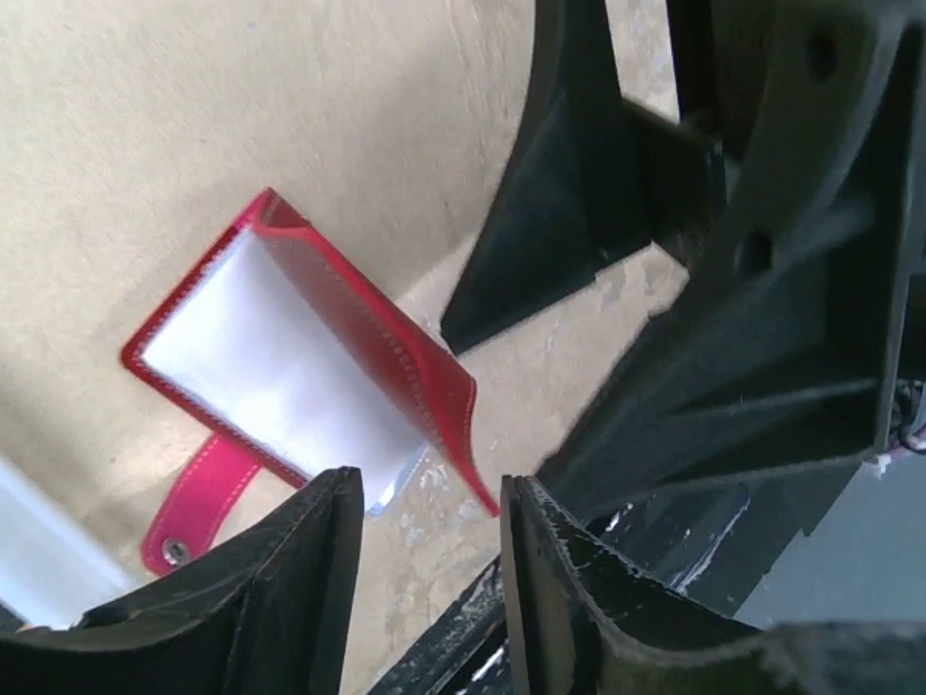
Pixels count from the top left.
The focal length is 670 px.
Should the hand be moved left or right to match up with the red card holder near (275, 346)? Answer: In this image, the red card holder sits on the gripper's left.
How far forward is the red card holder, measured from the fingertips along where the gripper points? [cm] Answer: The along-axis distance from the fingertips to the red card holder works out to 8.5cm.
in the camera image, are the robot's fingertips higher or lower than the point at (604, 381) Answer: In the camera image, the robot's fingertips appear lower than the point at (604, 381).
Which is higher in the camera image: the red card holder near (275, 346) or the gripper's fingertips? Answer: The red card holder near (275, 346) is higher in the camera image.
